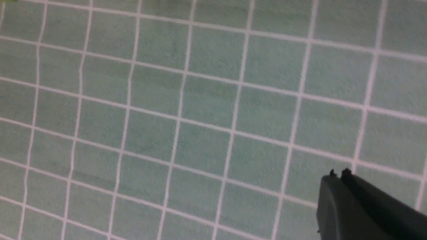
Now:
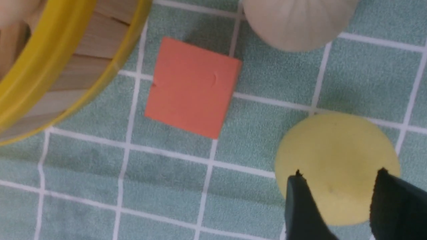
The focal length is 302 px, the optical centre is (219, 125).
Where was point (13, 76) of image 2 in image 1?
out of view
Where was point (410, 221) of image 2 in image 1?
on the gripper
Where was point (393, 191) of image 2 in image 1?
on the gripper
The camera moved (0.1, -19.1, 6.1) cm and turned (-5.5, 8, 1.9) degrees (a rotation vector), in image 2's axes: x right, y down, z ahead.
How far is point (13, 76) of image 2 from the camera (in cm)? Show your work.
In image 1: out of view, so can't triangulate
Estimated depth ≈ 10.3 cm
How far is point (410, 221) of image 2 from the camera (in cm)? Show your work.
In image 1: it moves with the camera, so can't triangulate
Estimated depth ≈ 8.4 cm
